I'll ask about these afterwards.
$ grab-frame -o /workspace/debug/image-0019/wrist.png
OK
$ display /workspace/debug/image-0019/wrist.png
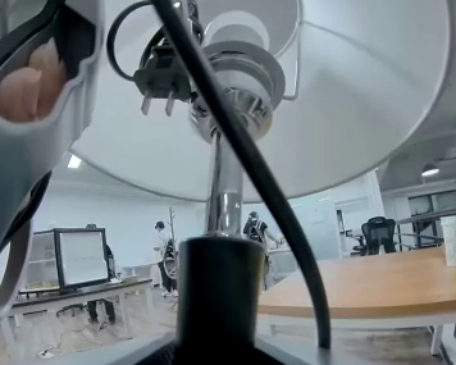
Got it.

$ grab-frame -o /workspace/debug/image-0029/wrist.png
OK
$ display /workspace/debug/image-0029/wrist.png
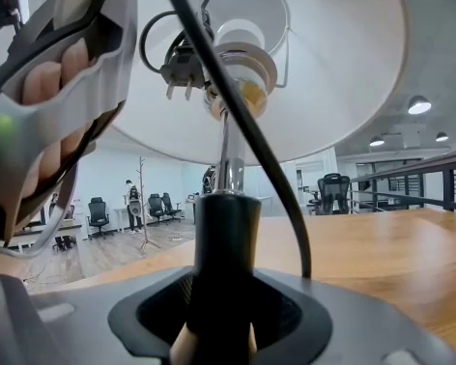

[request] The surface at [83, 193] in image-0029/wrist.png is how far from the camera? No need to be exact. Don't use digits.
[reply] three hundred ten centimetres
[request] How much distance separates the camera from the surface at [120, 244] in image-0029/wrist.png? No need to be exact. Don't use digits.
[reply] two hundred forty-nine centimetres
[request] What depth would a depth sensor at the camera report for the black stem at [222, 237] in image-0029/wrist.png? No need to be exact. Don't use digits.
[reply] eight centimetres
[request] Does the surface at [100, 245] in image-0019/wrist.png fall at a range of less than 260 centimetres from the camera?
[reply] yes
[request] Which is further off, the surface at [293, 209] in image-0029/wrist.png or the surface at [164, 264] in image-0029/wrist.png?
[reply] the surface at [164, 264] in image-0029/wrist.png
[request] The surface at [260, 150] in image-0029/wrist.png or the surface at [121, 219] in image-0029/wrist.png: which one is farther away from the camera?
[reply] the surface at [121, 219] in image-0029/wrist.png
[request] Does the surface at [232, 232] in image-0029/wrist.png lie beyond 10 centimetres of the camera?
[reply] no
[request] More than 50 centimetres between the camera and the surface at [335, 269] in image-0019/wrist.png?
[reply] yes
